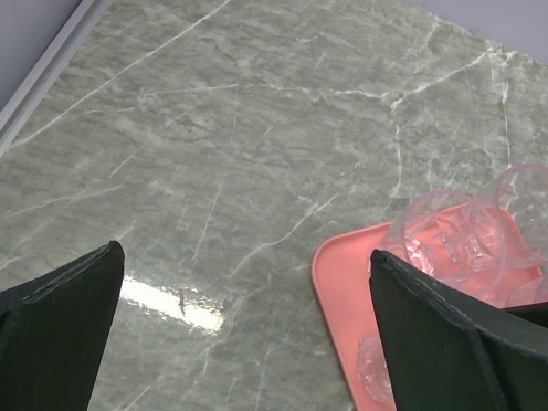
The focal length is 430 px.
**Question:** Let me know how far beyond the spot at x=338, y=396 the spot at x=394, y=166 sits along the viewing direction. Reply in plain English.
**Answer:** By about 91 millimeters.

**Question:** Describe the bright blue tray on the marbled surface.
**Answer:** The tray on the marbled surface is pinkish-red, not bright blue.

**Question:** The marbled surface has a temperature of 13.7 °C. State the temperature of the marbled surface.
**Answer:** The marbled surface is at 13.7 °C.

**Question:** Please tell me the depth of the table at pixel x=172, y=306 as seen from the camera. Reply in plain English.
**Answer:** Roughly 355 millimeters.

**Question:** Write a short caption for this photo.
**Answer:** Gripper near clear cups on a tray

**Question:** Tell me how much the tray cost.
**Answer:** Can't tell from the photo

